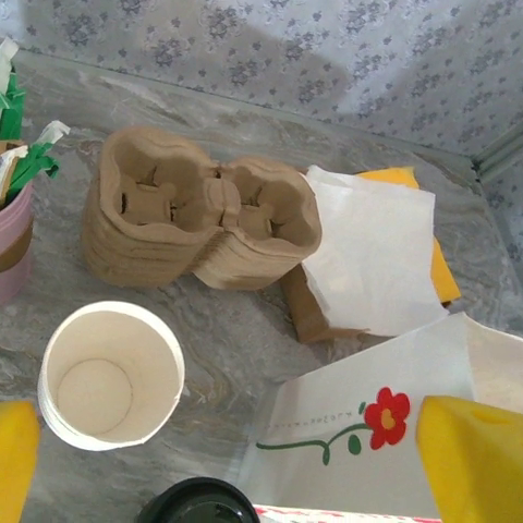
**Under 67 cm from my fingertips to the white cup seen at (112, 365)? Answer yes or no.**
yes

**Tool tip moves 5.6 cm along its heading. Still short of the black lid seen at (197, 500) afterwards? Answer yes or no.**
yes

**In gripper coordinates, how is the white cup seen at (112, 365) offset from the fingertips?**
left by 9.4 cm; down by 16.5 cm; forward by 22.1 cm

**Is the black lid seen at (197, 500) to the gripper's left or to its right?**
left

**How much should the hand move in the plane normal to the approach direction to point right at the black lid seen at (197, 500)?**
left by 1.7 cm; down by 19.5 cm

